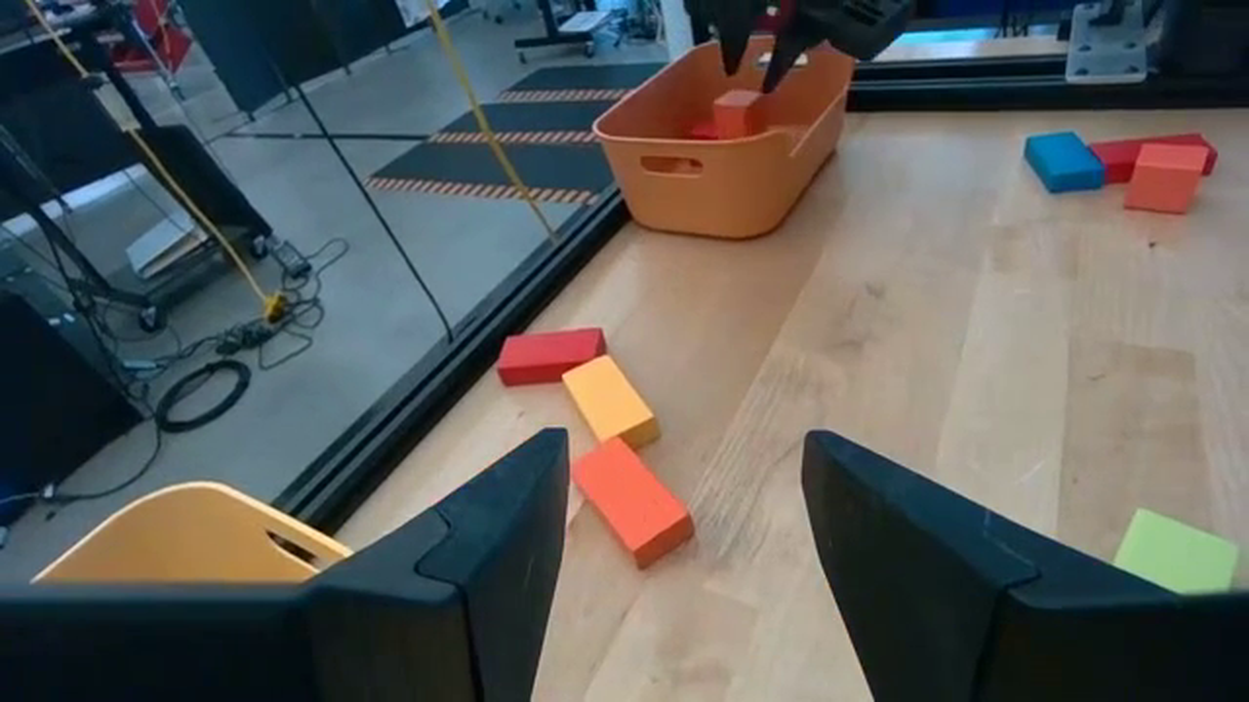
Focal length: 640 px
> narrower than 3 inches, the orange block located at <644, 513>?
Yes.
> Need the closer of the orange cube located at <738, 106> and the orange block located at <644, 513> to the camera. Answer in a sentence.
Pretty sure it's the orange block.
